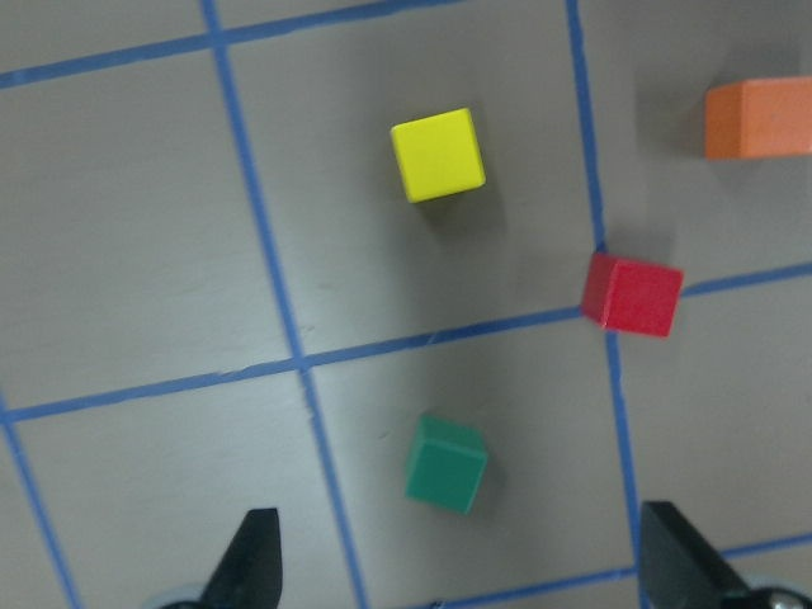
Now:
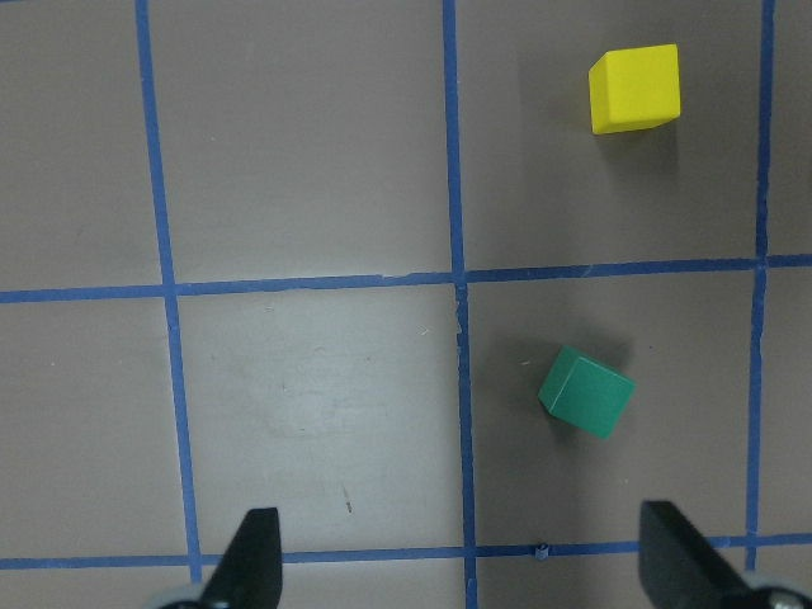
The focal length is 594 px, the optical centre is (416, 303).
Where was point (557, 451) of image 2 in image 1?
[433, 516]
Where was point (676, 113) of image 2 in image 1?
[480, 180]
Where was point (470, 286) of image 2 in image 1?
[314, 369]
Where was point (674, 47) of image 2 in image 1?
[466, 112]
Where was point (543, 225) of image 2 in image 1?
[377, 299]
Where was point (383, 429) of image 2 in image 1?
hidden
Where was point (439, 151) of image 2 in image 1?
[253, 240]
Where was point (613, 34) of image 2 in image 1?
[414, 93]
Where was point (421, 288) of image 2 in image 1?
[264, 380]
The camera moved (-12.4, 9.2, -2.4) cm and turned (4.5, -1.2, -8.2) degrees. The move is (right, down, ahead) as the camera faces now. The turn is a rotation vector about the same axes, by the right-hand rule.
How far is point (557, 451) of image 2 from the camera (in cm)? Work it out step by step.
Match in image 1: (433, 516)
Lens distortion: small
Without the rotation = (433, 516) rotated by (-4.5, 1.2, 8.2) degrees = (411, 571)
Disparity in x = 411 - 557 = -146 px
Pixels from centre = 411 - 416 = -5 px
Depth = (focal length * move right - pixels from centre * move ahead) / disparity = (594 * (-12.4) - (-5) * (-2.4)) / (-146) = (-7365.6 - 12) / (-146) = -7377.6 / (-146) = 50.5 cm
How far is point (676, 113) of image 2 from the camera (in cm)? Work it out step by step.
Match in image 1: (480, 180)
Lens distortion: small
Without the rotation = (480, 180) rotated by (-4.5, 1.2, 8.2) degrees = (505, 239)
Disparity in x = 505 - 676 = -171 px
Pixels from centre = 505 - 416 = 89 px
Depth = (focal length * move right - pixels from centre * move ahead) / disparity = (594 * (-12.4) - 89 * (-2.4)) / (-171) = (-7365.6 - (-213.6)) / (-171) = -7152 / (-171) = 41.8 cm
